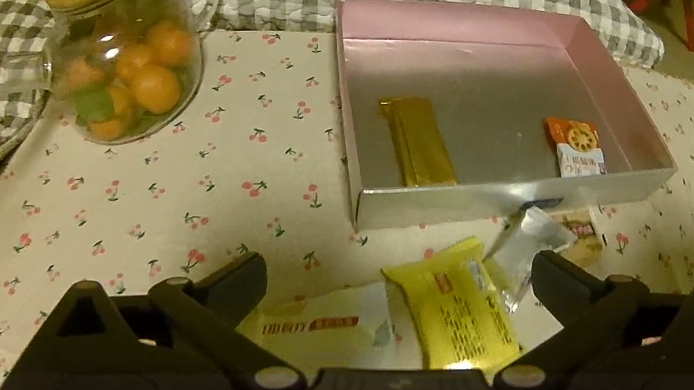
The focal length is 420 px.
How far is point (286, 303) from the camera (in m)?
0.229
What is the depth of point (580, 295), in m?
0.098
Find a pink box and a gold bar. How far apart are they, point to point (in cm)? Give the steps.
Pink box: pixel (459, 23), depth ≈ 37.7 cm
Gold bar: pixel (418, 140), depth ≈ 29.5 cm
Gap in the image plane ≈ 12.2 cm
Depth gap = 37.7 - 29.5 = 8.2 cm
Total distance = √(gap in the image plane² + depth gap²) = √(12.2² + 8.2²) = 14.7 cm
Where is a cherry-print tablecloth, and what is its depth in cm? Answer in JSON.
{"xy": [138, 204], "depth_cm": 24.9}
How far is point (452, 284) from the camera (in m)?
0.227
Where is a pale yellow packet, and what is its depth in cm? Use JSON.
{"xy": [313, 330], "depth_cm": 20.8}
